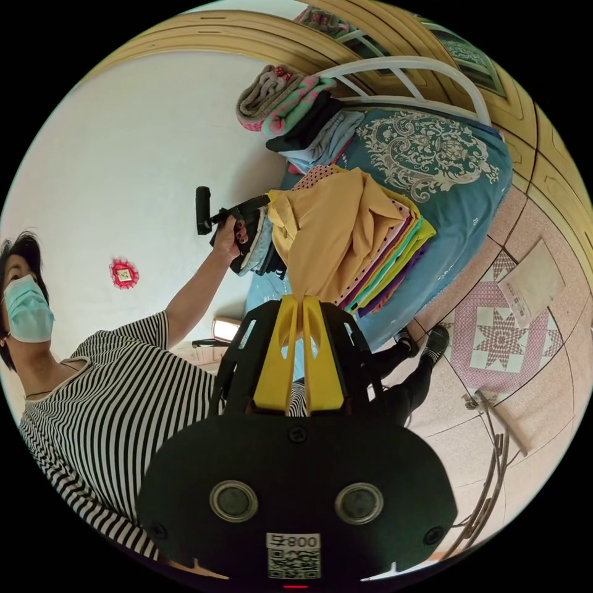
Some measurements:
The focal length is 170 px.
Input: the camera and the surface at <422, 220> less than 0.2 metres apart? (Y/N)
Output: N.
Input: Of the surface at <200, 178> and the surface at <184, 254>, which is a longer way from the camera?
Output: The surface at <184, 254> lies farther out.
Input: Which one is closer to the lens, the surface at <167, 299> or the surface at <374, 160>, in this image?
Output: Going with the surface at <374, 160>.
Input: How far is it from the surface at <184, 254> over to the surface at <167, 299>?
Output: I'd say 0.629 metres.
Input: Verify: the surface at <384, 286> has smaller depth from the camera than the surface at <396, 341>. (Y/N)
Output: Y.
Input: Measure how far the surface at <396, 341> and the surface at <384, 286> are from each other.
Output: Roughly 0.866 metres in a straight line.
